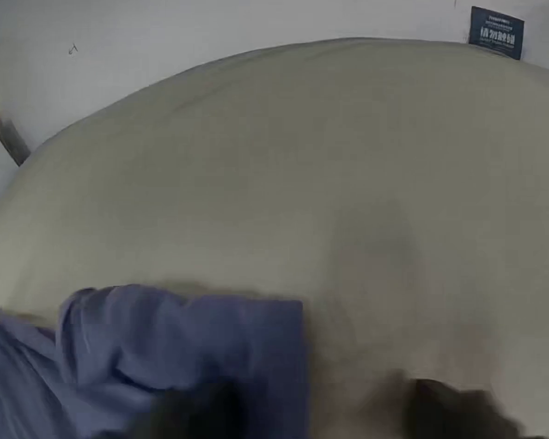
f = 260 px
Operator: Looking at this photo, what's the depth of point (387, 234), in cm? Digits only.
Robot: 14.7
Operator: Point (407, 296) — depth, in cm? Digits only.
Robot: 11.9
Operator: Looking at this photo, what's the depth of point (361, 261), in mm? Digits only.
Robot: 139
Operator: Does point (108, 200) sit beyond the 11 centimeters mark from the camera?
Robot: Yes
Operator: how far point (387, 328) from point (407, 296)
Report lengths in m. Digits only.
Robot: 0.022
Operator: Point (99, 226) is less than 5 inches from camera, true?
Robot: No
